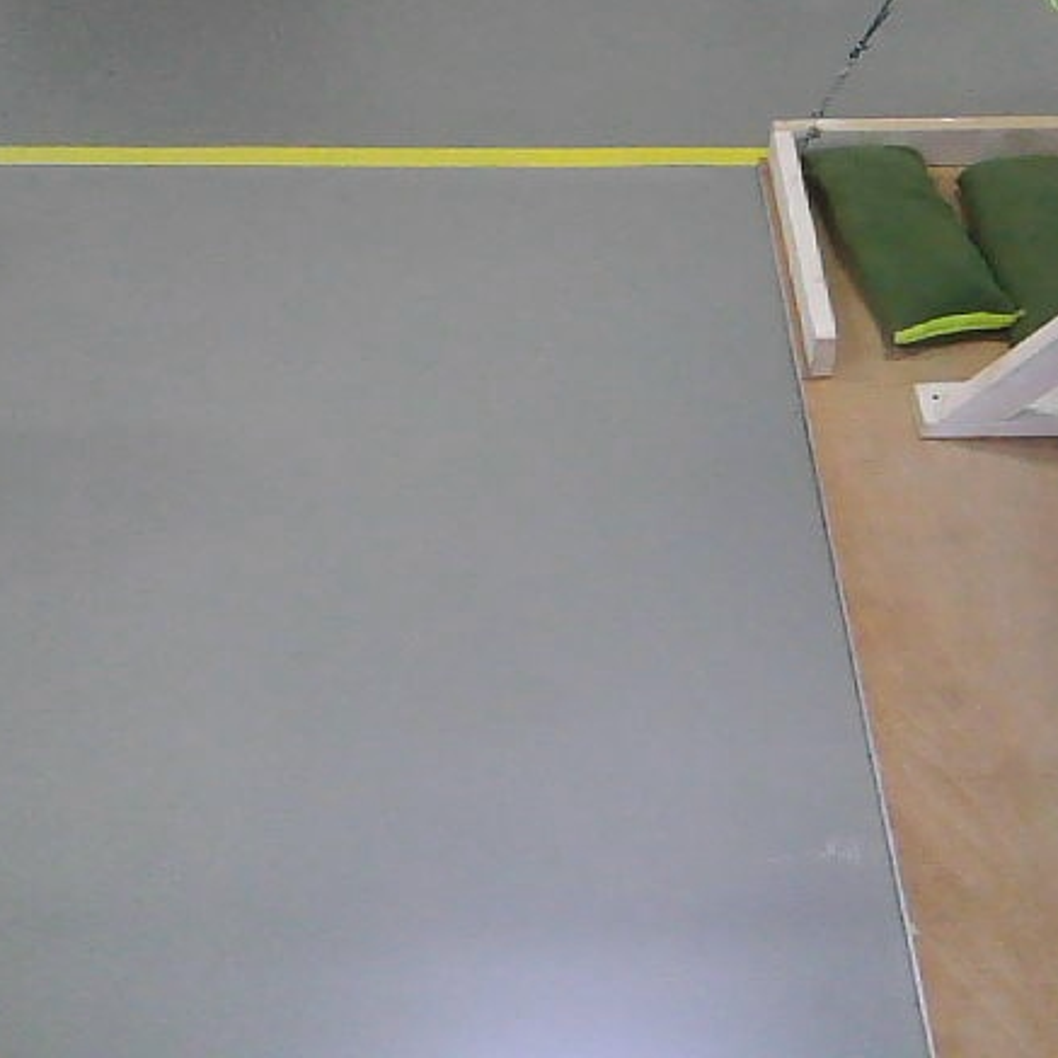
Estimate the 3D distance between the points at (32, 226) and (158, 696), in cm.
97.8
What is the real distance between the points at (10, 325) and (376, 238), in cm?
59.7
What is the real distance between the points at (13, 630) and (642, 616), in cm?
80.6
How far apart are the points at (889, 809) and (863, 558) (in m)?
0.333
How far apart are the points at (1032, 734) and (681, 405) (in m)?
0.672
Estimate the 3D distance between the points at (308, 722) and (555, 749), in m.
0.300
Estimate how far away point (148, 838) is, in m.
1.352
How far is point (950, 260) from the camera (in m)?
1.805
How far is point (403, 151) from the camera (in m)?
2.159
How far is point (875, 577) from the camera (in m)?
1.529
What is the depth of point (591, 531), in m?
1.606
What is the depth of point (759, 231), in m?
2.000
